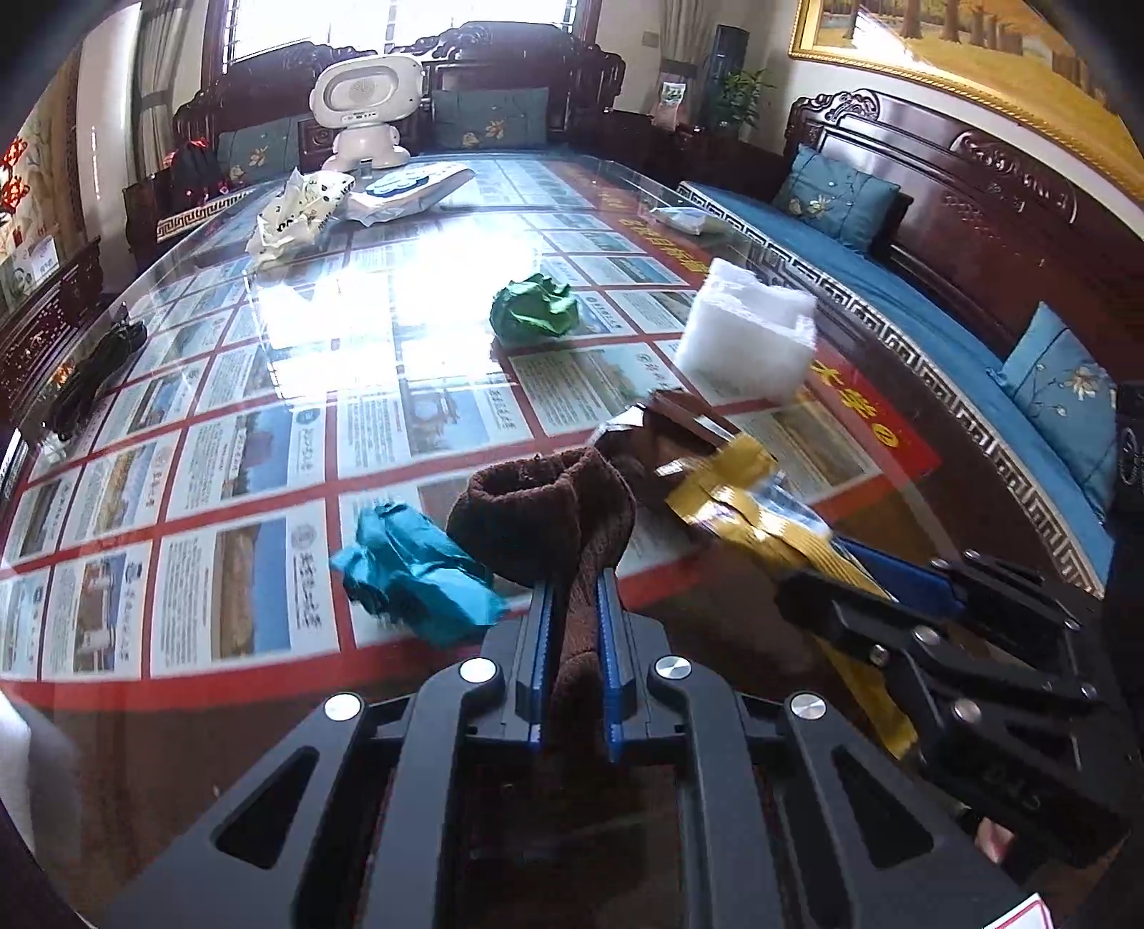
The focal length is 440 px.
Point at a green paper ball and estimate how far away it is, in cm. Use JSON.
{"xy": [533, 308], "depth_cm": 24.9}
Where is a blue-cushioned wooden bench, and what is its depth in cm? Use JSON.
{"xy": [930, 315], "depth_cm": 85.1}
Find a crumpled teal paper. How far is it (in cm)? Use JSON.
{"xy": [415, 572], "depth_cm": 10.7}
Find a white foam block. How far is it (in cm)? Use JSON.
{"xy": [744, 336], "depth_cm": 23.8}
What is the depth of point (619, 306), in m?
0.32
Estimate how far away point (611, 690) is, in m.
0.07
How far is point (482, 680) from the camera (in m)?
0.07
